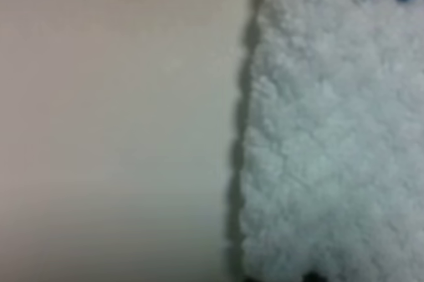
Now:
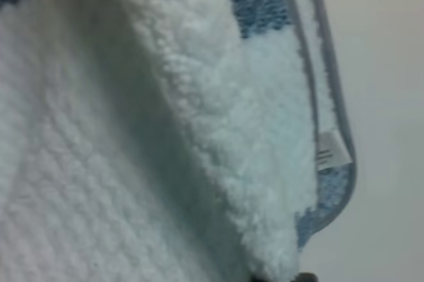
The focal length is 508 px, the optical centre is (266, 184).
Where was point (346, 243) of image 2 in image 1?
out of view
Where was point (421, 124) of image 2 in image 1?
out of view
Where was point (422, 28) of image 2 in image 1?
out of view
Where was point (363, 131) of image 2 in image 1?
out of view
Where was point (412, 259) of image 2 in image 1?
out of view
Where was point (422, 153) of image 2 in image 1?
out of view
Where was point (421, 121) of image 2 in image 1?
out of view
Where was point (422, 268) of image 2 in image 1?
out of view
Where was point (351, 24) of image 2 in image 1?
out of view
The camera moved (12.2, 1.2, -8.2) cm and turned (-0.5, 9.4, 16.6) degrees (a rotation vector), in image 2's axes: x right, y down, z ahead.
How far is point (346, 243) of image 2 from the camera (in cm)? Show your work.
Same point in image 1: out of view, so can't triangulate
Depth ~ 29.9 cm
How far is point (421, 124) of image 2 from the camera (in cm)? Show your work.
Same point in image 1: out of view, so can't triangulate
Depth ~ 30.3 cm
